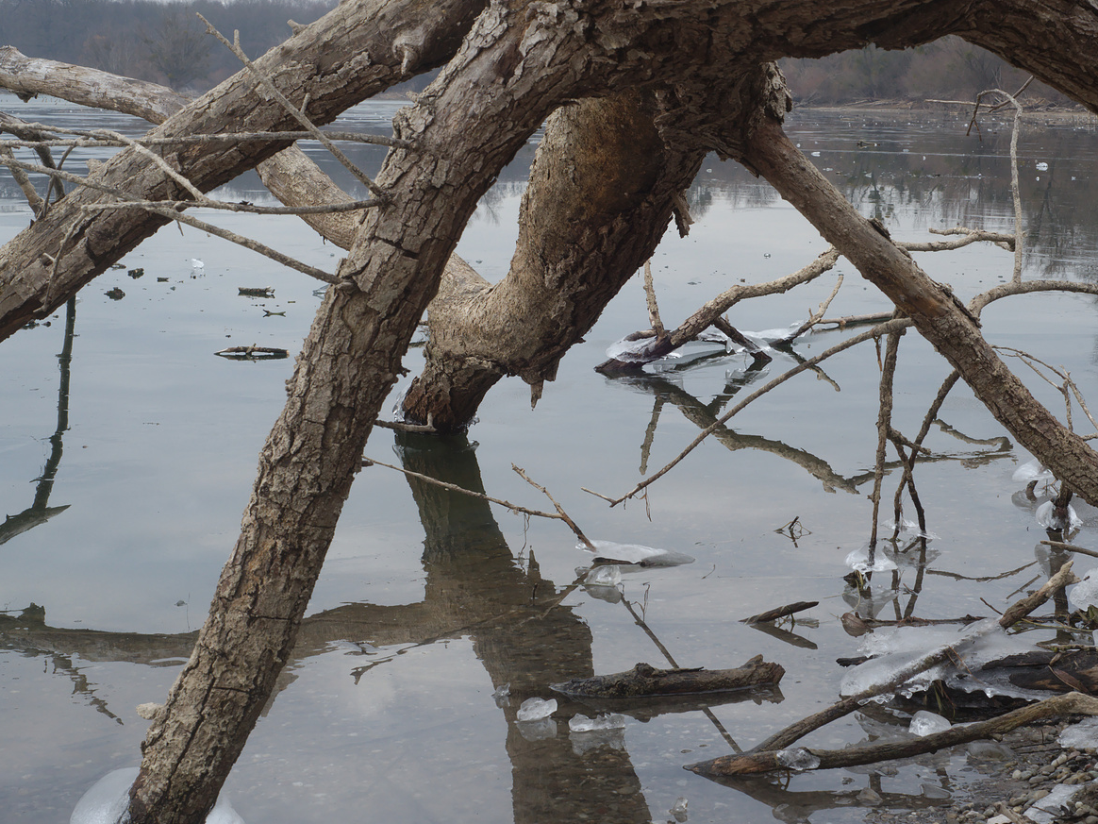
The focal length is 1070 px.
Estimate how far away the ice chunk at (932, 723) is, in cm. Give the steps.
Edge pixels: (912, 716), (951, 727)
Real size ~ 10.6 cm
Size in the image = sqrt((951 - 912)**2 + (727 - 716)**2) = 41 px
Depth = focal length * real size / size in the image = 1070 * 10.6 / 41 = 276.6 cm
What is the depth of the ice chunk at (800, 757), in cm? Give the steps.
Edge pixels: (776, 759), (820, 759)
Real size ~ 10.5 cm
Size in the image = 820 - 776 = 44 px
Depth = focal length * real size / size in the image = 1070 * 10.5 / 44 = 255.3 cm
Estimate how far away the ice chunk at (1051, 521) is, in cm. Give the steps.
Edge pixels: (1034, 516), (1082, 520)
Real size ~ 18.9 cm
Size in the image = sqrt((1082 - 1034)**2 + (520 - 516)**2) = 48 px
Depth = focal length * real size / size in the image = 1070 * 18.9 / 48 = 421.3 cm
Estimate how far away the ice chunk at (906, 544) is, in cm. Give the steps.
Edge pixels: (844, 562), (938, 537)
Real size ~ 35.7 cm
Size in the image = sqrt((938 - 844)**2 + (562 - 537)**2) = 97 px
Depth = focal length * real size / size in the image = 1070 * 35.7 / 97 = 393.8 cm
